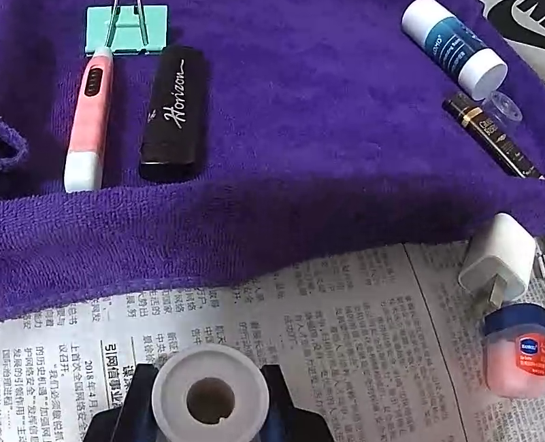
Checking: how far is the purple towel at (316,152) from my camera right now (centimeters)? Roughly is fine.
18 cm, roughly.
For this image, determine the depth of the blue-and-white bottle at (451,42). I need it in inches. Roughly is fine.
9 in, roughly.
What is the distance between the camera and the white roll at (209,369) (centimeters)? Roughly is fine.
Roughly 10 cm.
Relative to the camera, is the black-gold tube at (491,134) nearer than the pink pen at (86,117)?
no
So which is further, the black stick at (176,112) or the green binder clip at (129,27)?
It would be the green binder clip.
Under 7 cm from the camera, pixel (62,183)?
no
